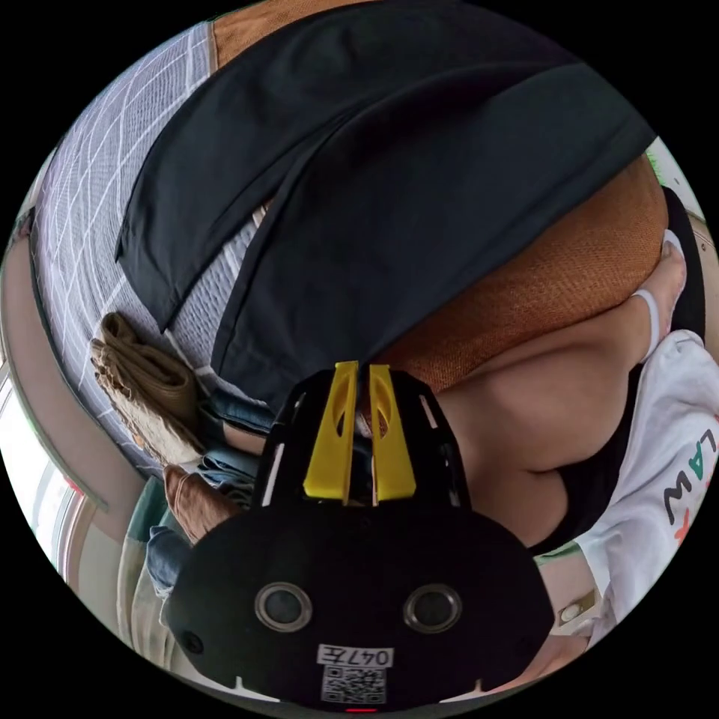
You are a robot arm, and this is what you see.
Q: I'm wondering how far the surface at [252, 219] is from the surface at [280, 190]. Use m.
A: 0.08m
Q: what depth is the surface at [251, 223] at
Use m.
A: 0.30m
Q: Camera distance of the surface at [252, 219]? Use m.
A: 0.30m
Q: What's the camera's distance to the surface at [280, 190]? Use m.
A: 0.27m
